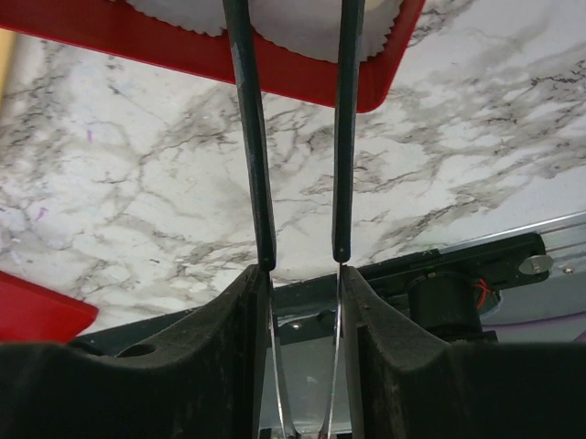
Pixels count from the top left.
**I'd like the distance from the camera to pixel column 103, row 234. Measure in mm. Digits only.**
386

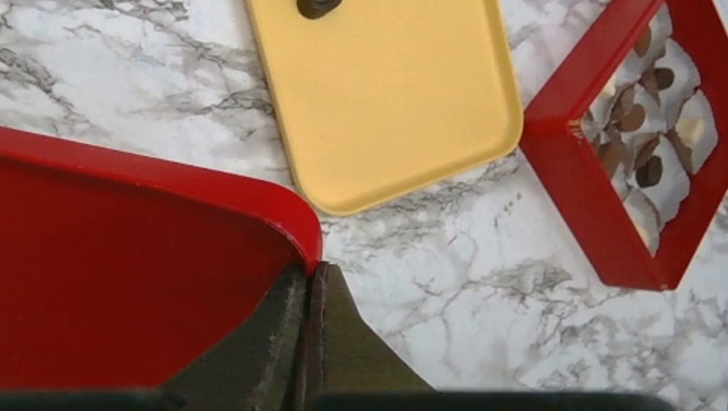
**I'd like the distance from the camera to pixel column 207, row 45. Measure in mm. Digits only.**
397

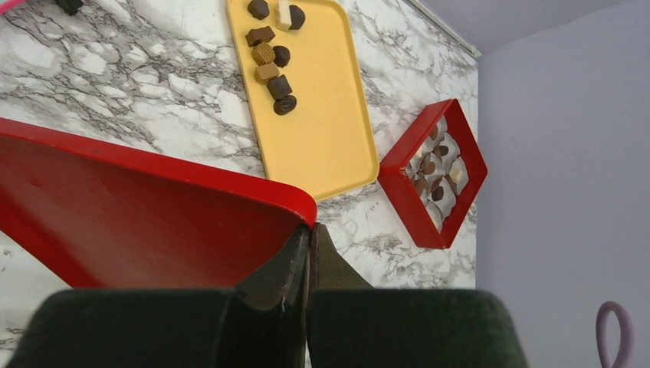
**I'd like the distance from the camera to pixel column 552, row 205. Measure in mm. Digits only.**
742

